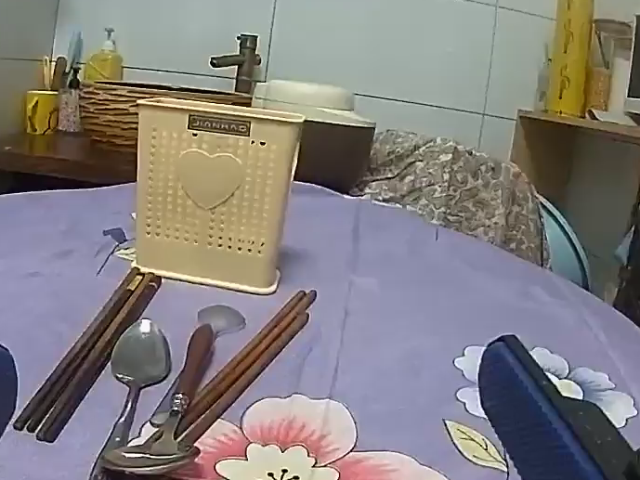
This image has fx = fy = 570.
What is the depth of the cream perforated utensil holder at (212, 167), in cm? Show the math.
Real size ≈ 13.1 cm
Opposite edges: (137, 182), (285, 205)
Size in the image = √((285 − 137)² + (205 − 182)²) = 150 px
Distance from the camera = focal length × real size / size in the image = 570 × 13.1 / 150 = 49.8 cm
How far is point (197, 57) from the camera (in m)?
1.476
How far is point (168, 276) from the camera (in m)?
0.506
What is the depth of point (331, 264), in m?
0.594
